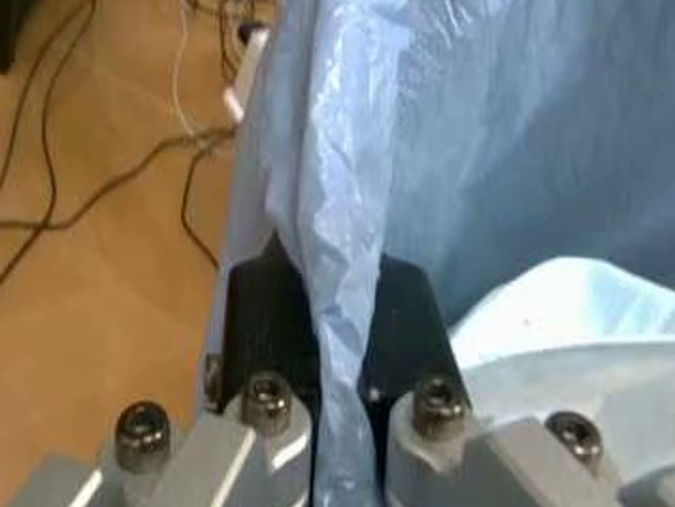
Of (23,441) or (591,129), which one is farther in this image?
(23,441)

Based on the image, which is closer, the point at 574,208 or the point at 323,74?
the point at 323,74

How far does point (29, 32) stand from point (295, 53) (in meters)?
1.31

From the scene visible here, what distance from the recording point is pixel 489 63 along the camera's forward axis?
0.544ft

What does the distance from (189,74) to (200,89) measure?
1.59 inches

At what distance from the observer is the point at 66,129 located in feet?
3.78

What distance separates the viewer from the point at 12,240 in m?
0.98

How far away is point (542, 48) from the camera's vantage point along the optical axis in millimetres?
171

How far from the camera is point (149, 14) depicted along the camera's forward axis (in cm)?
142.8

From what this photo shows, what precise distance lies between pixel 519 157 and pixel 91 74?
4.046 feet

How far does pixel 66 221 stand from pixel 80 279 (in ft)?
0.32

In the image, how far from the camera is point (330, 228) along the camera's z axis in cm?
10.2

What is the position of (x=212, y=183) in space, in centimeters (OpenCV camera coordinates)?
(-26.3, -10.9, 126.8)

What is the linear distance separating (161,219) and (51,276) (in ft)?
0.77

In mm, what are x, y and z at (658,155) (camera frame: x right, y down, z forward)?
(93, -21, 188)

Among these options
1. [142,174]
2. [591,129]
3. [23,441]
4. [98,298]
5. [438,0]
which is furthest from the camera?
[142,174]

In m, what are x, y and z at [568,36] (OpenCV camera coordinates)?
(0.061, -0.044, 0.171)

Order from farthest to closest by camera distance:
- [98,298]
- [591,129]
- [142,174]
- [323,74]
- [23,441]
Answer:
[142,174]
[98,298]
[23,441]
[591,129]
[323,74]

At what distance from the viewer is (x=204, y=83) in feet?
4.61

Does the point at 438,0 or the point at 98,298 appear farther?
the point at 98,298

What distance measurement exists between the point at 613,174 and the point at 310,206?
12.5 centimetres

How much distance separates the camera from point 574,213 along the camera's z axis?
0.656 ft

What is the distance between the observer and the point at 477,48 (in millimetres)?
161
